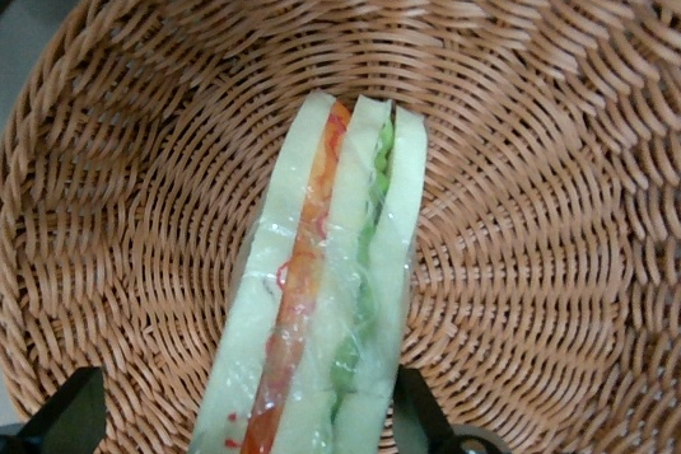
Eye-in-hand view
For alignment with the sandwich at (x=318, y=326), the direction of travel is right.
For alignment with the basket at (x=108, y=225), the direction of travel is left.
Seen from the hand camera, aiming at the basket at (x=108, y=225) calls for a shift up.
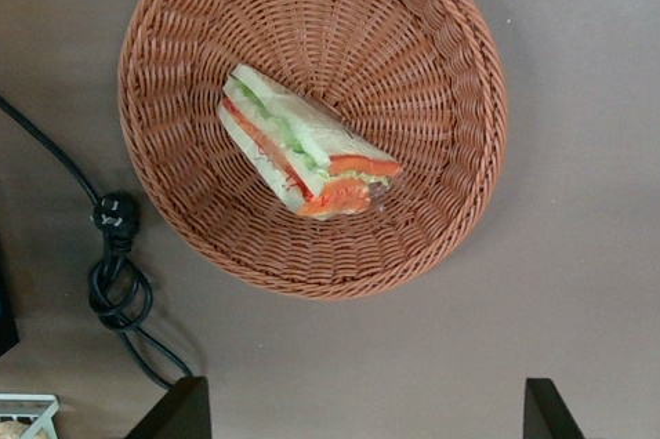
For alignment with the sandwich, the direction of travel is left.
Seen from the hand camera, aiming at the reddish-brown wicker basket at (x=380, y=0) calls for a shift up.
